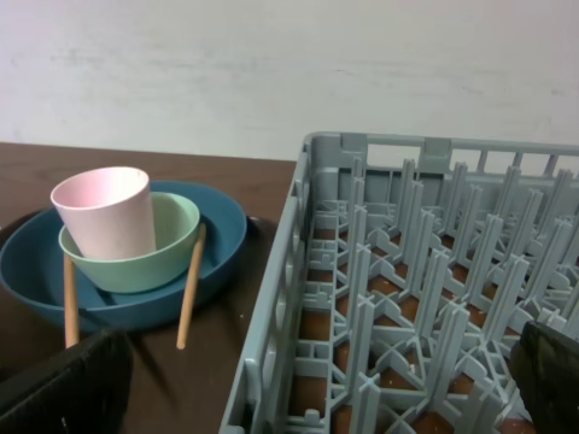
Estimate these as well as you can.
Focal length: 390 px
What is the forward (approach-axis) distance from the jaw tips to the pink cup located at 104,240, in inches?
Looks like 8.1 in.
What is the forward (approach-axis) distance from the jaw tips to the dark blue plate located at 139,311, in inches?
Looks like 6.1 in.
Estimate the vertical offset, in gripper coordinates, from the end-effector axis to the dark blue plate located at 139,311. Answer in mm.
Move the gripper 109 mm down.
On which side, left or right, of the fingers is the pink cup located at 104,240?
Easy: left.
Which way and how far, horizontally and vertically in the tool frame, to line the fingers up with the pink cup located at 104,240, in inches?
It's 6.8 in left and 3.1 in down.
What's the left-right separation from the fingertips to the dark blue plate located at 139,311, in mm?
Approximately 129 mm left.
